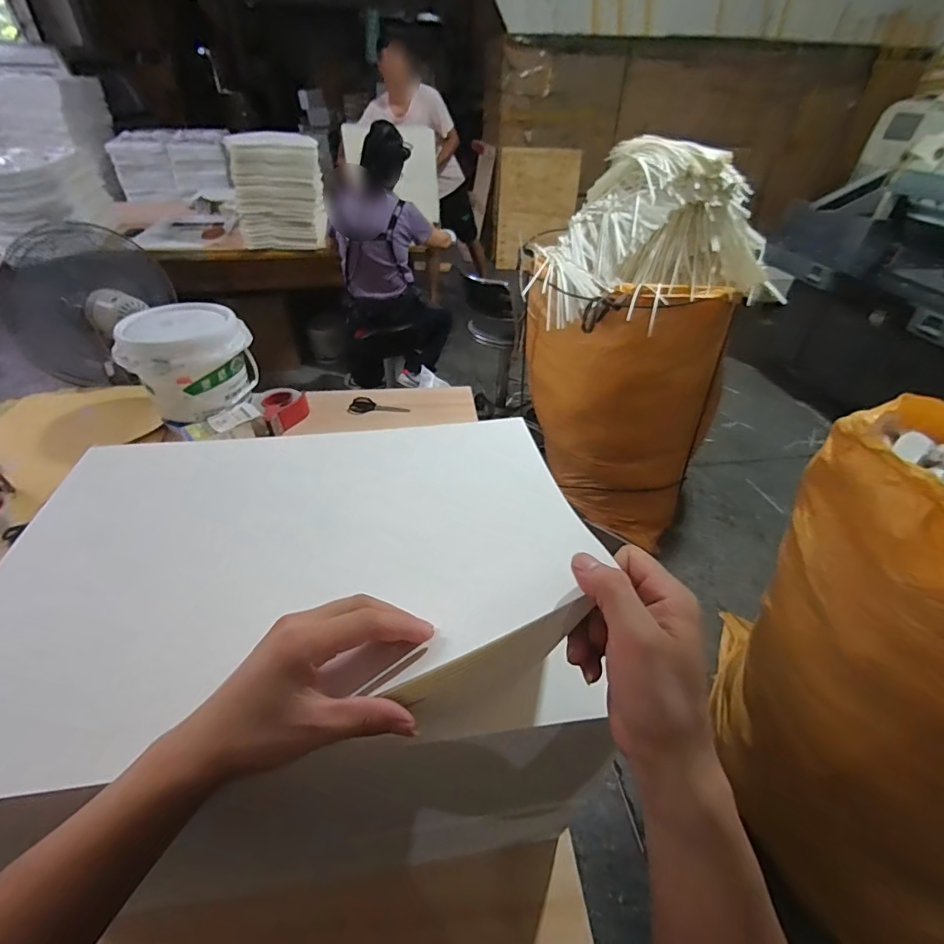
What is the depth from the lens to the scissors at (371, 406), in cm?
131.3
